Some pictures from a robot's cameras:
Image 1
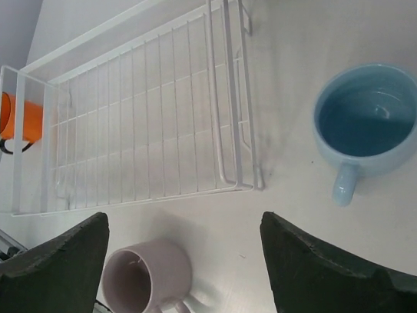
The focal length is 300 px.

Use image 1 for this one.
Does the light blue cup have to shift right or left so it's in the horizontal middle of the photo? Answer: Left
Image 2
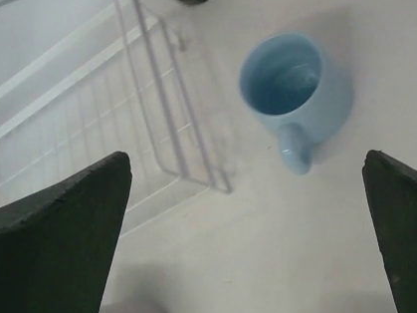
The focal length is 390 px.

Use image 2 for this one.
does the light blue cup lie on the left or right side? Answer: Right
